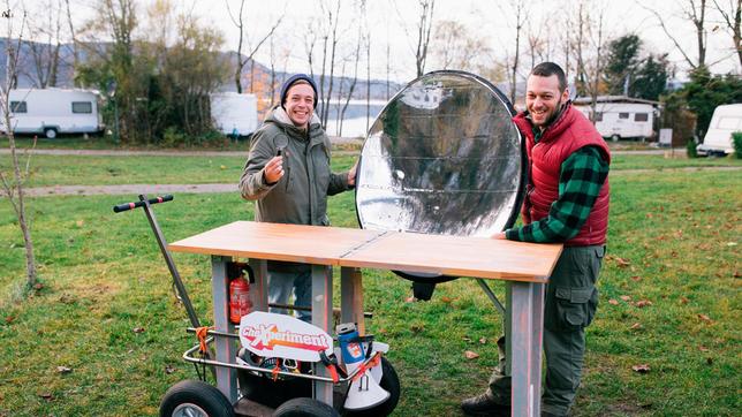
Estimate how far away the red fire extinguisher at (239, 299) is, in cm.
358.4
